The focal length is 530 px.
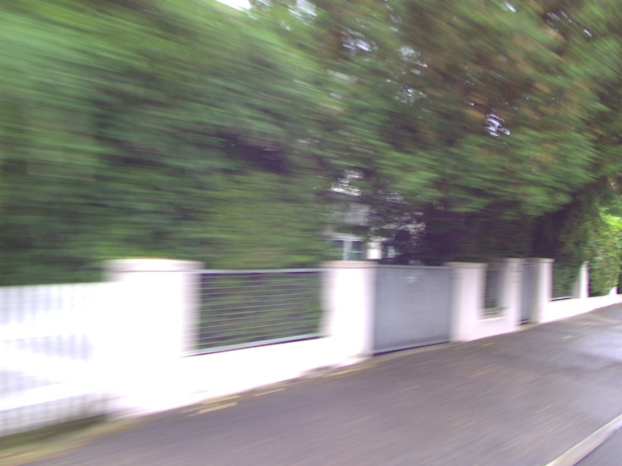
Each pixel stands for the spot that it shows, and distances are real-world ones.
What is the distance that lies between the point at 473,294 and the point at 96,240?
19.4ft

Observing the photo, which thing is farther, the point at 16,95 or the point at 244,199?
the point at 244,199

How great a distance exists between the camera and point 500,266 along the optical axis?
9.02m

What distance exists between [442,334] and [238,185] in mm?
4379

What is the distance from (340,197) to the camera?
6.25 m

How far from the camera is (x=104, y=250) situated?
4273mm

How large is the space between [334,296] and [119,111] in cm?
320

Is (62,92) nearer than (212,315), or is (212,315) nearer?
(62,92)

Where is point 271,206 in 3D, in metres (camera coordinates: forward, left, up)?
(5.34, 0.40, 0.26)

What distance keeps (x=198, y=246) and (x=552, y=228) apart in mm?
8544

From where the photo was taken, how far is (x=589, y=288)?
1271 cm

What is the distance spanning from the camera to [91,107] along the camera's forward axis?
151 inches

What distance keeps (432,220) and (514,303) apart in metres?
2.19

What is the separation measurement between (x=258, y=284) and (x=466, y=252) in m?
4.22

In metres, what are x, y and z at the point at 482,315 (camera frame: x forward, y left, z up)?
(8.48, -2.67, -1.26)

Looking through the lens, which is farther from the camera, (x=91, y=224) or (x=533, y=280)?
(x=533, y=280)

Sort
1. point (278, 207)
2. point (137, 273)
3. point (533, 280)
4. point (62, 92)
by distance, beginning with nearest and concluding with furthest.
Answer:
point (62, 92)
point (137, 273)
point (278, 207)
point (533, 280)

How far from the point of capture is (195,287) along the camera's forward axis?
505 cm

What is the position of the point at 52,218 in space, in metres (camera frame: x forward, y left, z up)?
(4.63, 2.34, 0.13)

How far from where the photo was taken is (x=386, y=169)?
5842 mm

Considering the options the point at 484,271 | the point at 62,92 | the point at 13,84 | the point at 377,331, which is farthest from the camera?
the point at 484,271

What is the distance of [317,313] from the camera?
589 centimetres

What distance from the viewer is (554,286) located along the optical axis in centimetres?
1123
